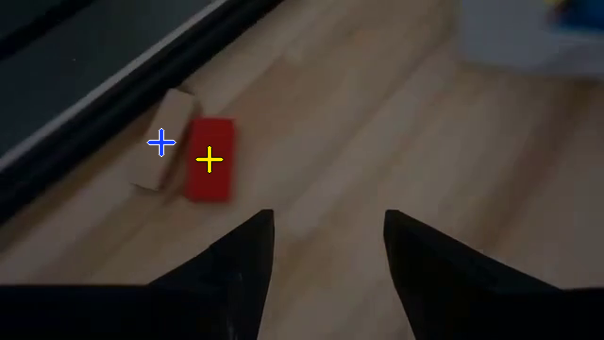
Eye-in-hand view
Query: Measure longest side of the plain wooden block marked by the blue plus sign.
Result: 7.7 cm
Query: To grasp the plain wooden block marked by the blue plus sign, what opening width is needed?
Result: 2.7 cm
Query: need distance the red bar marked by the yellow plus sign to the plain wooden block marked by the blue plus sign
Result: 3.8 cm
